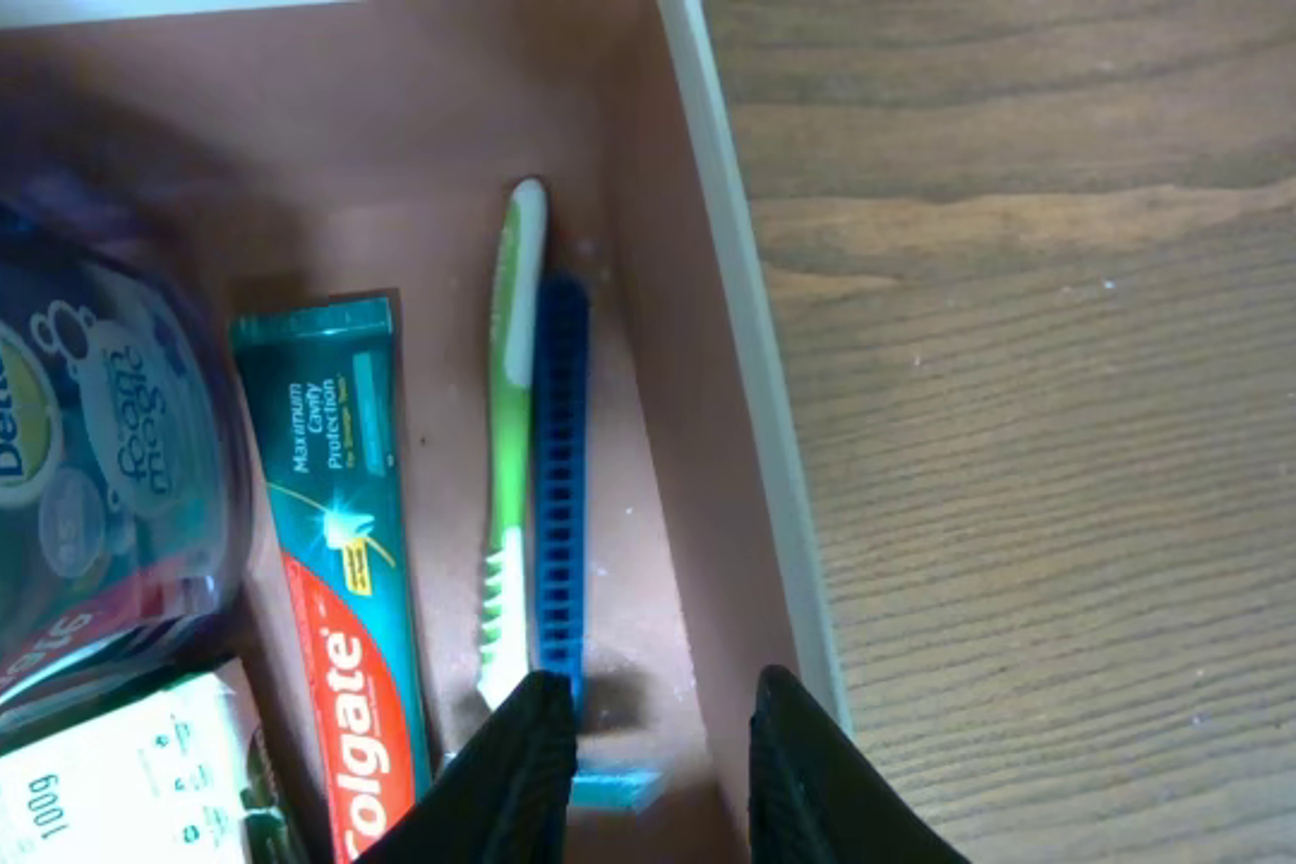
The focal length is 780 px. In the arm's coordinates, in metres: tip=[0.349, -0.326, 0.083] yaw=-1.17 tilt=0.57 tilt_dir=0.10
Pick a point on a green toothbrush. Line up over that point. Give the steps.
Green toothbrush: at (522, 248)
Going straight down, the gripper lands at: (567, 612)
Offset right in the image ≈ -0.013 m
Offset up in the image ≈ 0.083 m
Image right, in the arm's axes = (cos(yaw), sin(yaw)) = (cos(-1.17), sin(-1.17)) = (0.390, -0.921)
Image up, in the arm's axes = (-sin(yaw), cos(yaw)) = (0.921, 0.390)
Move = offset right × image right + offset up × image up = -0.013 × (0.390, -0.921) + 0.083 × (0.921, 0.390) = (0.071, 0.044) m
New position = tip + move = (0.349, -0.326) + (0.071, 0.044) = (0.420, -0.282) m
Distance to move = √(0.071² + 0.044²) = 0.084 m
Lined up before the move (within 0.02 m)? 0.084 ≥ 0.02, so no
